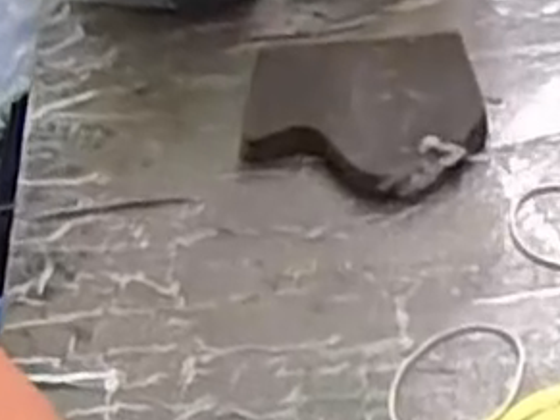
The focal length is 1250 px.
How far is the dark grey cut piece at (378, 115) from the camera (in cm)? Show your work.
Edges: (241, 126), (486, 111)
Actual span ≈ 11.4 cm
Span in pixels = √((486 − 241)² + (126 − 111)²) = 245 px
Distance = focal length × actual span ÷ span in pixels = 1250 × 11.4 ÷ 245 = 58.2 cm
